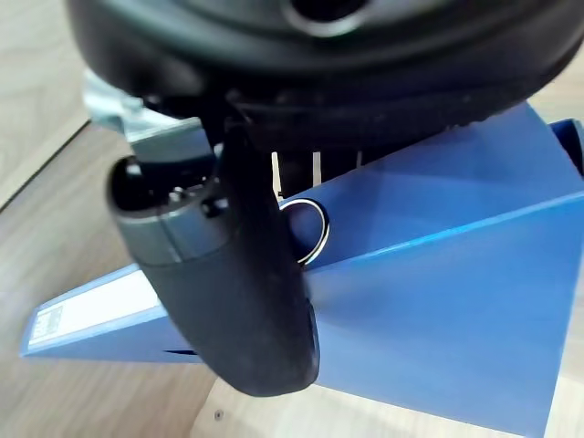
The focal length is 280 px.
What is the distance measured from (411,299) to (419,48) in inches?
2.93

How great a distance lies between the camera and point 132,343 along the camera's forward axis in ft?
0.474

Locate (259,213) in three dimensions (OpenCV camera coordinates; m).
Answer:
(-0.009, -0.002, 0.063)

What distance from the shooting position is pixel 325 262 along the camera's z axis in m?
0.081

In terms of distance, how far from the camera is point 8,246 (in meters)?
0.173

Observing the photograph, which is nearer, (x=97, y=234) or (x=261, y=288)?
(x=261, y=288)

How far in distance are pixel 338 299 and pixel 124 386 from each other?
282 mm

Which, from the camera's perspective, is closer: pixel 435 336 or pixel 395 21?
pixel 395 21

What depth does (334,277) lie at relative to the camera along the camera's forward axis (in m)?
0.084

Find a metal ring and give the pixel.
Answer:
(314, 229)

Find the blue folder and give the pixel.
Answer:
[457, 302]

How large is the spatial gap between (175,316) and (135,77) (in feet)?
0.163

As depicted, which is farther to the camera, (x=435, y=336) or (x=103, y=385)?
(x=103, y=385)

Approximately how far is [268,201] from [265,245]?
0.011 metres

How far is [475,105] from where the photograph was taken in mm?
55

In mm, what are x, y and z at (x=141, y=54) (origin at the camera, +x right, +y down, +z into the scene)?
(-24, -26, 42)

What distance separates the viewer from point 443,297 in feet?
0.294

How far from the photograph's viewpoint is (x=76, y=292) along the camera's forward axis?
157 millimetres

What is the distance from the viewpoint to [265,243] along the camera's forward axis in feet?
0.209
